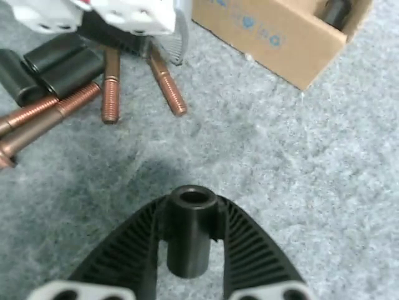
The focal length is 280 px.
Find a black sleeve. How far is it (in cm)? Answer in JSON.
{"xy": [188, 234], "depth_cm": 11.0}
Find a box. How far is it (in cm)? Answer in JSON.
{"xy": [268, 37], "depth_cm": 19.1}
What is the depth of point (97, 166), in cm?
16.2
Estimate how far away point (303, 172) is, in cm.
18.3
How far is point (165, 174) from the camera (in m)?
0.166
